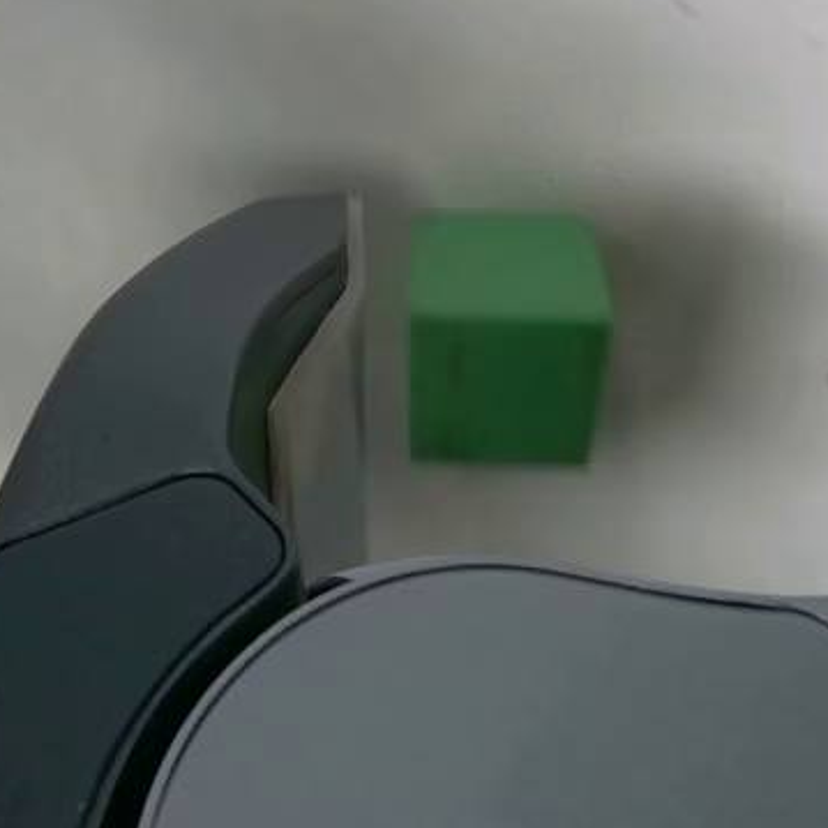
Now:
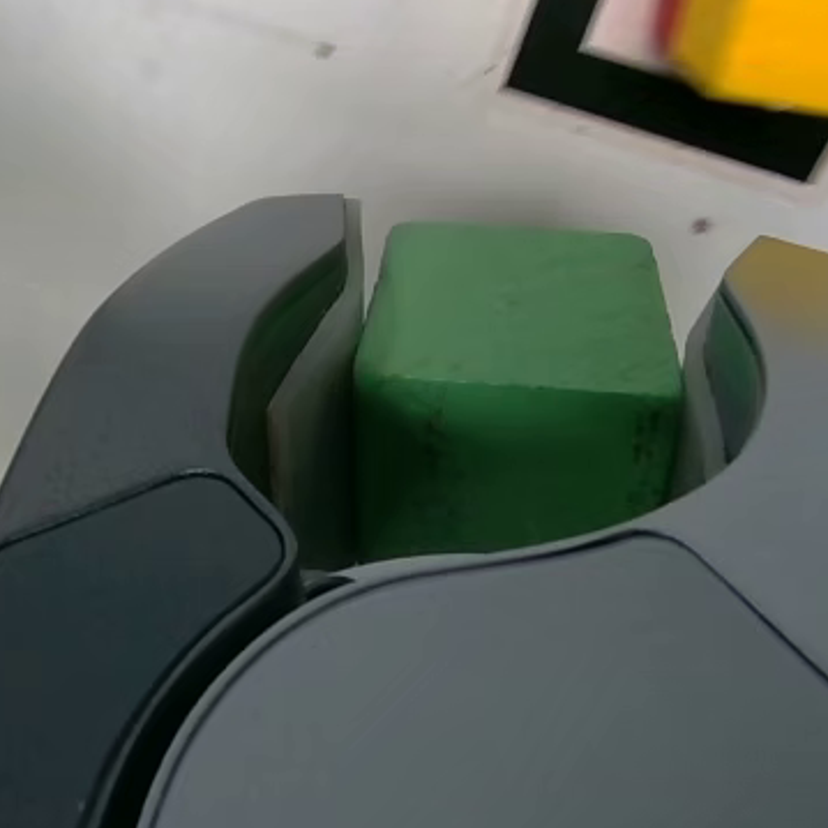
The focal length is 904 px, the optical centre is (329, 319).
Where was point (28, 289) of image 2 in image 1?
out of view
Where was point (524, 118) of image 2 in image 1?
out of view
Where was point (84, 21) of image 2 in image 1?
out of view
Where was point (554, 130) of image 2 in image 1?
out of view
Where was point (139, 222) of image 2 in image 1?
out of view
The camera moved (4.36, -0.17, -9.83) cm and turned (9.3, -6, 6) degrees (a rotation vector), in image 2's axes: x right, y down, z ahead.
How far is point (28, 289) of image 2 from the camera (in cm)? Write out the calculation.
Same point in image 1: out of view, so can't triangulate
Depth ≈ 30.0 cm
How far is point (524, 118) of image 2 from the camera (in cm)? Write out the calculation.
Same point in image 1: out of view, so can't triangulate
Depth ≈ 25.8 cm
